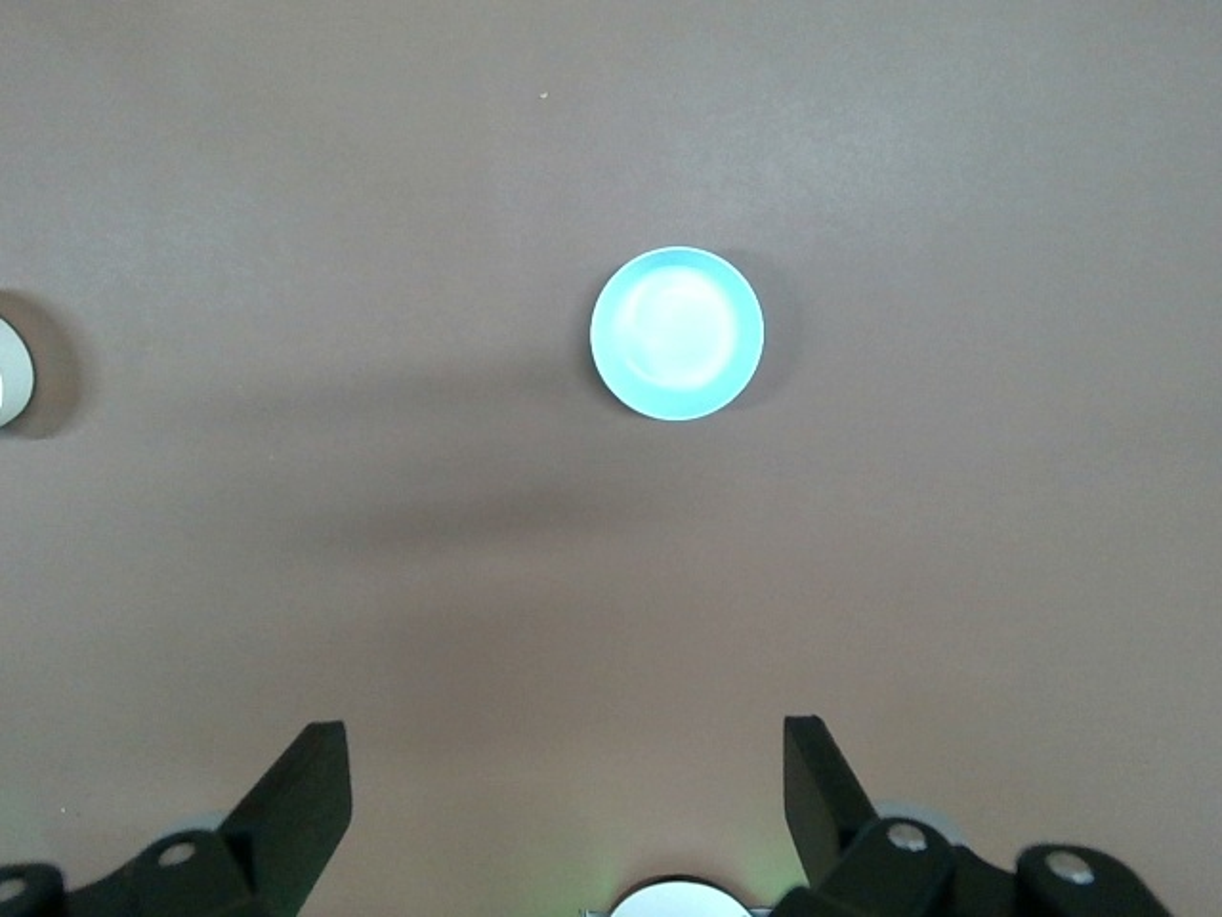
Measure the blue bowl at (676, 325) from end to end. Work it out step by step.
Actual span ≈ 12.4 cm
Edges: (676, 247), (676, 419)
Apparent span = 419 − 247 = 172 px
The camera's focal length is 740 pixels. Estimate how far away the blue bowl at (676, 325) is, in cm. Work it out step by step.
Depth = focal length × actual span / apparent span = 740 × 12.4 / 172 = 53.3 cm
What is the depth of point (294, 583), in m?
0.635
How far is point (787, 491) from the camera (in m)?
0.584
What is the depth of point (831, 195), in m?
0.521
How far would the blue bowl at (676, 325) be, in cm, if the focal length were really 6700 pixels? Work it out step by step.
Depth = focal length × actual span / apparent span = 6700 × 12.4 / 172 = 483.0 cm
